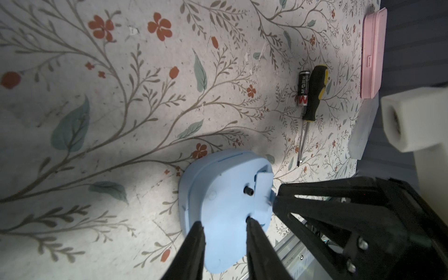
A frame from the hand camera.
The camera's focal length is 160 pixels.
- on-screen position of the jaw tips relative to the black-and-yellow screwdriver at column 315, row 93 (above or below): Below
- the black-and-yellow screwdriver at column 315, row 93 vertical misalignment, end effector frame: Up: 0.040 meters
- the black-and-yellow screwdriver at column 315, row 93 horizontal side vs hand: Right
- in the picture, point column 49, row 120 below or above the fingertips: Above
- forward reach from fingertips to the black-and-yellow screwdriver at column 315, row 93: 0.178 meters
